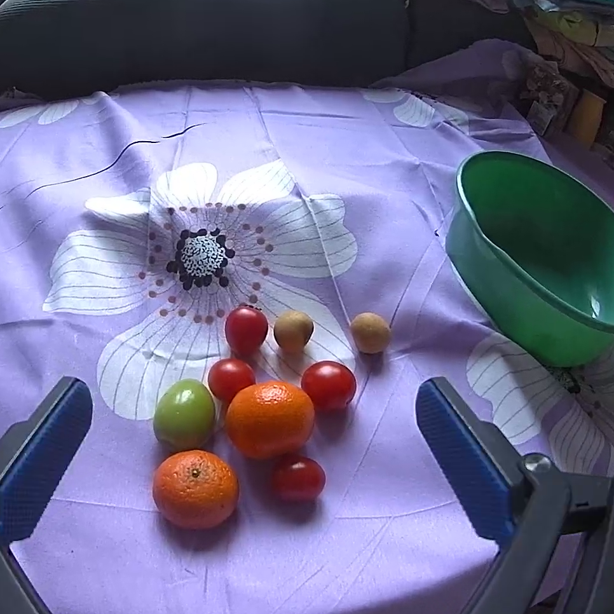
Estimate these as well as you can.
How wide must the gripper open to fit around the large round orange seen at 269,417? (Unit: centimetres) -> 4.6 centimetres
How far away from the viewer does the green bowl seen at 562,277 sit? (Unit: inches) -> 11.5 inches
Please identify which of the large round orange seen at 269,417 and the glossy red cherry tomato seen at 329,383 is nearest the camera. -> The large round orange
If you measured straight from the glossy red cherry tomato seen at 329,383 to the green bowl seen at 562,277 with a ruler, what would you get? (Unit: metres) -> 0.272 metres
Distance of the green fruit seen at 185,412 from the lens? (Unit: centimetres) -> 19.1 centimetres
